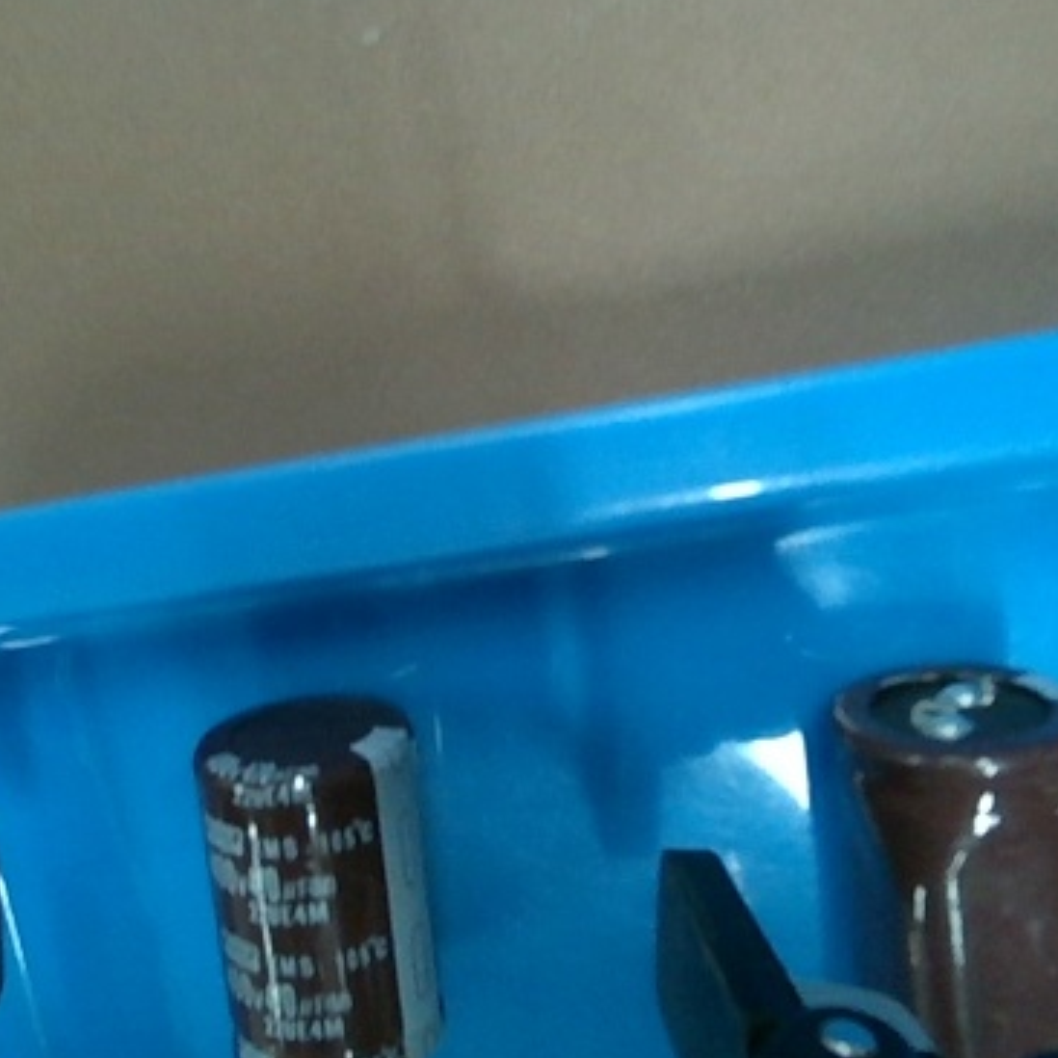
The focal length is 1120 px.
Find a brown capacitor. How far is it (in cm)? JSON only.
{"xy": [316, 900], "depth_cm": 14.1}
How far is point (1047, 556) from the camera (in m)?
0.15
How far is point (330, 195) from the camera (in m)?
0.15
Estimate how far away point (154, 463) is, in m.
0.17
